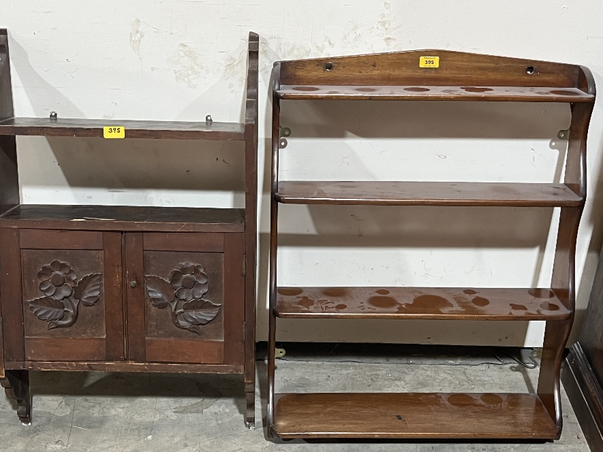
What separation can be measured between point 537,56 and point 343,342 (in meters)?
1.41

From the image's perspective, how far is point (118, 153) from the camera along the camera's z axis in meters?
2.71

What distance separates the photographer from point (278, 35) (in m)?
2.57

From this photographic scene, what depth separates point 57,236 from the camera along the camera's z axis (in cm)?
236

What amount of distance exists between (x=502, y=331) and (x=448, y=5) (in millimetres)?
1397

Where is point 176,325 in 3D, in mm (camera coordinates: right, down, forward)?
(-441, 353, 2463)

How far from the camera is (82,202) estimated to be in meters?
2.77

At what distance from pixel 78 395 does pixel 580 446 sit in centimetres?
194

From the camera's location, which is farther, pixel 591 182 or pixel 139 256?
pixel 591 182

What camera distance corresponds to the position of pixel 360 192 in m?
2.48

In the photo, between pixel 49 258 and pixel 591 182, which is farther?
pixel 591 182

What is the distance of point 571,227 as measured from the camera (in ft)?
8.46

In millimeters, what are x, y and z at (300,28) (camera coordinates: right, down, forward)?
(-3, -724, 2564)

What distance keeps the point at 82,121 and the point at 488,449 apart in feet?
6.25

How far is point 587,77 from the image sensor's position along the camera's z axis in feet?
8.09

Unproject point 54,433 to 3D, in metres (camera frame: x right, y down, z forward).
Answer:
(-0.91, 0.76, 2.55)

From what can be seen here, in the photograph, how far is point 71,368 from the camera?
8.15ft

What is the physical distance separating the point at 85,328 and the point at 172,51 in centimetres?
106

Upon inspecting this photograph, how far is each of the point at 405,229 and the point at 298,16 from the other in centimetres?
95

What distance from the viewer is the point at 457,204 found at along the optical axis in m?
2.43
